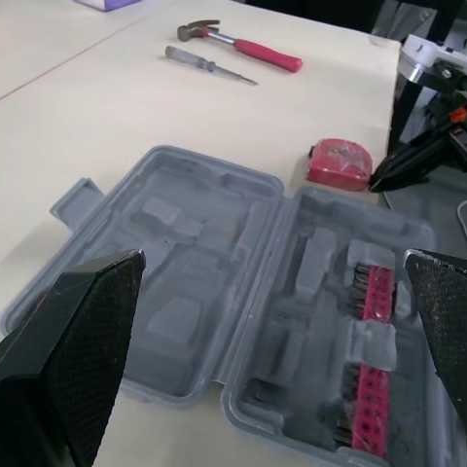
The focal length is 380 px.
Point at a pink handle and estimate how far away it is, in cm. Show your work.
Position in the image: (288, 62)
Edges: (234, 44), (301, 67)
Span in the image = sqrt((301 - 234)^2 + (67 - 44)^2) = 71 px
Actual span ≈ 9.9 cm
Depth = focal length * actual span / span in the image = 380 * 9.9 / 71 = 53.0 cm
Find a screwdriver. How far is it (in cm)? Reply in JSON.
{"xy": [173, 53], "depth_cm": 48.3}
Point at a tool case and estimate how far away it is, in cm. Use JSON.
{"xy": [251, 279], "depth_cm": 24.8}
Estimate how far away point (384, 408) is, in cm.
19.9
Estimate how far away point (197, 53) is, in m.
0.511
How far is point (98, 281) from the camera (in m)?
0.073
